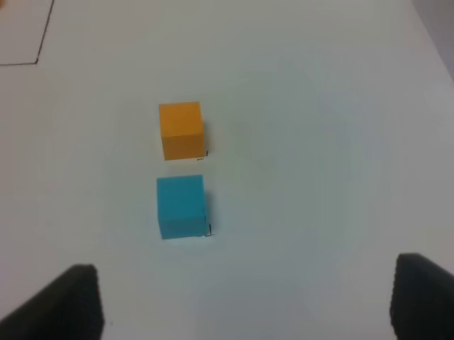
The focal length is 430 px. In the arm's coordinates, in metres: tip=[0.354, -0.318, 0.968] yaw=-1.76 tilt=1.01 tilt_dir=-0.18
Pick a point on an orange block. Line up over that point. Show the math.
Orange block: pixel (181, 129)
Where the gripper would land: below the image
Offset right in the image ≈ -0.048 m
Offset up in the image ≈ 0.219 m
Image right, in the arm's axes = (cos(yaw), sin(yaw)) = (cos(-1.76), sin(-1.76)) = (-0.188, -0.982)
Image up, in the arm's axes = (-sin(yaw), cos(yaw)) = (0.982, -0.188)
Move = offset right · image right + offset up · image up = -0.048 · (-0.188, -0.982) + 0.219 · (0.982, -0.188) = (0.224, 0.006) m
New position = tip + move = (0.354, -0.318) + (0.224, 0.006) = (0.578, -0.312) m
Length of the move = √(0.224² + 0.006²) = 0.224 m
Already lined up (within 0.02 m)? 0.224 ≥ 0.02, so no
